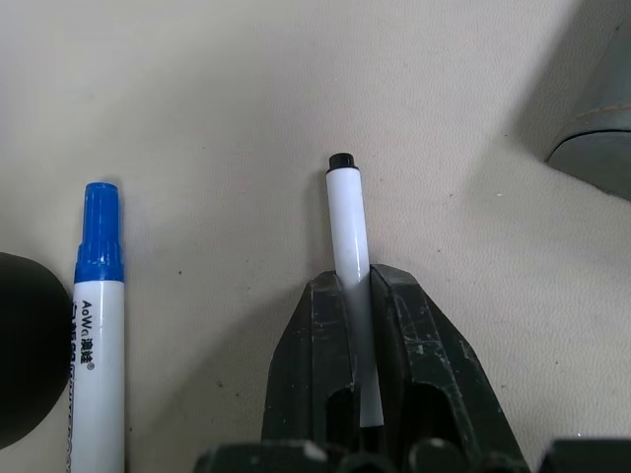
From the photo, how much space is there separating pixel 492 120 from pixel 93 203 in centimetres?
12.1

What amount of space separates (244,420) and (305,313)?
44 millimetres

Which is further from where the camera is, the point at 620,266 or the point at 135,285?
the point at 135,285

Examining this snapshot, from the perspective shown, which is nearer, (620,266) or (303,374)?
(303,374)

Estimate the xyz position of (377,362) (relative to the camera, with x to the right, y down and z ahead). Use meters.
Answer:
(0.013, 0.027, 0.083)

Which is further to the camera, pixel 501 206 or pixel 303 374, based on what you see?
pixel 501 206

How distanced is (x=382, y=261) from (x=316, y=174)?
0.106 ft

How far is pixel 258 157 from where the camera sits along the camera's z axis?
12.1cm

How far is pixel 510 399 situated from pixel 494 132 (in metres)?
0.07

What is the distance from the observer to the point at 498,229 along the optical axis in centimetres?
10.2

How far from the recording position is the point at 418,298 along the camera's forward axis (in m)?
0.08

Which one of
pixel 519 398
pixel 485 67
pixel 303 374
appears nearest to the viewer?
pixel 303 374

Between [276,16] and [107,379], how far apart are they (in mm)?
127

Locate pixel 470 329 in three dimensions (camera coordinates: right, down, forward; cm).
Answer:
(3.9, 2.3, 9.7)

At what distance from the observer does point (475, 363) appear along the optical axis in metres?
0.07

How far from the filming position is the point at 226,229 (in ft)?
0.39

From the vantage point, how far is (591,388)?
0.289ft

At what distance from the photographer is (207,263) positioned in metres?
0.12

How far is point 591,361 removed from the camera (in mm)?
89

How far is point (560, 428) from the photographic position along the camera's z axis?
3.45 inches

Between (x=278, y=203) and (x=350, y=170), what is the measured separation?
0.081 ft

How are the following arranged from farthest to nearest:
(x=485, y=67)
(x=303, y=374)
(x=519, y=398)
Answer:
(x=485, y=67) → (x=519, y=398) → (x=303, y=374)

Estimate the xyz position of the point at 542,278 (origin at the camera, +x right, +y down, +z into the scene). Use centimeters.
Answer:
(5.7, 1.0, 9.6)
